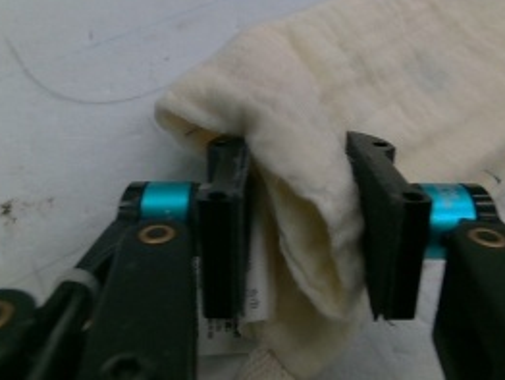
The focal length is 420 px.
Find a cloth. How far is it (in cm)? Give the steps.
Position in the image: (448, 60)
Opposite edges: (323, 3), (491, 190)
Apparent size = sqrt((491 - 323)**2 + (190 - 3)**2) = 251 px
Physical size ~ 7.5 cm
Depth = focal length * physical size / apparent size = 420 * 7.5 / 251 = 12.5 cm
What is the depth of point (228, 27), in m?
0.143
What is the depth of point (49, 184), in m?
0.109
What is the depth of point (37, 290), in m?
0.097
